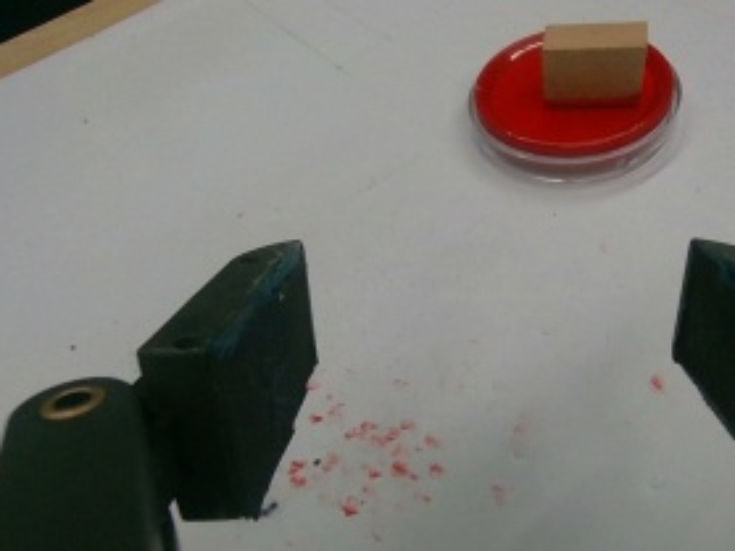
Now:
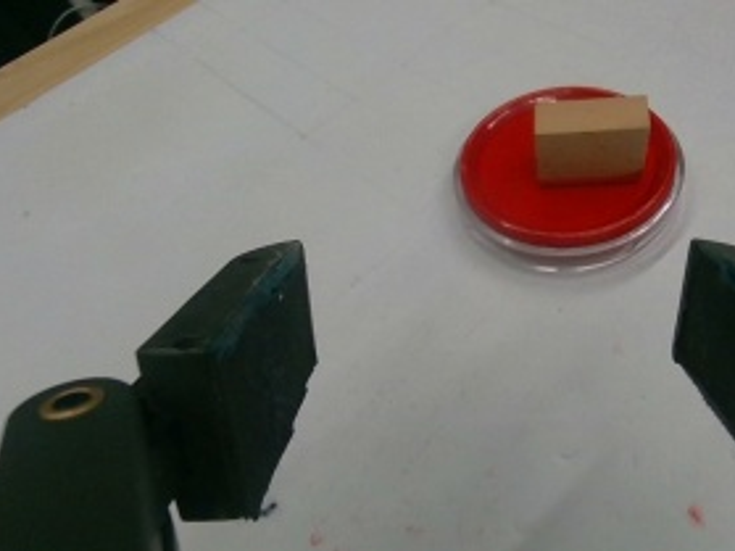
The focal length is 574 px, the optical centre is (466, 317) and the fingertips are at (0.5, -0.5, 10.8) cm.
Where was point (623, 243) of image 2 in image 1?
[620, 155]
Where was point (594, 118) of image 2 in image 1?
[598, 40]
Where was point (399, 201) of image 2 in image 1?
[418, 122]
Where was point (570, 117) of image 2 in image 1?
[576, 39]
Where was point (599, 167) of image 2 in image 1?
[601, 87]
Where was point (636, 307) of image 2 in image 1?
[628, 215]
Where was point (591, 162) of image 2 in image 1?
[593, 81]
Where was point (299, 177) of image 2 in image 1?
[329, 100]
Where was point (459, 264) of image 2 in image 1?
[467, 175]
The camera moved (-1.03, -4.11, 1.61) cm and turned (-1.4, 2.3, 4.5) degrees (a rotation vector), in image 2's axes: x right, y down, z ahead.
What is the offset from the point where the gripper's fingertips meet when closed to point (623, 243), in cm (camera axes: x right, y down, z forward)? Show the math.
Match in image 1: (620, 155)
Lens distortion: small
Without the rotation = (620, 155) rotated by (1.4, -2.3, -4.5) degrees = (583, 131)
Disparity in y = 131 - 243 = -112 px
Pixels from centre = 131 - 317 = -186 px
Depth = (focal length * move down - pixels from centre * move ahead) / disparity = (574 * (-4.11) - (-186) * 1.61) / (-112) = (-2359.14 - (-299.46)) / (-112) = -2059.68 / (-112) = 18.4 cm
Right of the camera = (x - centre x) * depth / focal length = (623 - 466) * 18.4 / 574 = 5.0 cm
Down from the camera = (y - centre y) * depth / focal length = (243 - 317) * 18.4 / 574 = -2.4 cm
From the fingertips = (right, down, depth) - fingertips = (5.0, -2.4, 18.4) - (0.5, -0.5, 10.8) = (4.5, -1.9, 7.6) cm
Between the fingers? no
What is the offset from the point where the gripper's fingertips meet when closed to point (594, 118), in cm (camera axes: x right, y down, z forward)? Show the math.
Match in image 1: (598, 40)
Lens distortion: small
Without the rotation = (598, 40) rotated by (1.4, -2.3, -4.5) degrees = (553, 16)
Disparity in y = 16 - 118 = -102 px
Pixels from centre = 16 - 317 = -301 px
Depth = (focal length * move down - pixels from centre * move ahead) / disparity = (574 * (-4.11) - (-301) * 1.61) / (-102) = (-2359.14 - (-484.61)) / (-102) = -1874.53 / (-102) = 18.4 cm
Right of the camera = (x - centre x) * depth / focal length = (594 - 466) * 18.4 / 574 = 4.1 cm
Down from the camera = (y - centre y) * depth / focal length = (118 - 317) * 18.4 / 574 = -6.4 cm
From the fingertips = (right, down, depth) - fingertips = (4.1, -6.4, 18.4) - (0.5, -0.5, 10.8) = (3.6, -5.9, 7.6) cm
Between the fingers? no
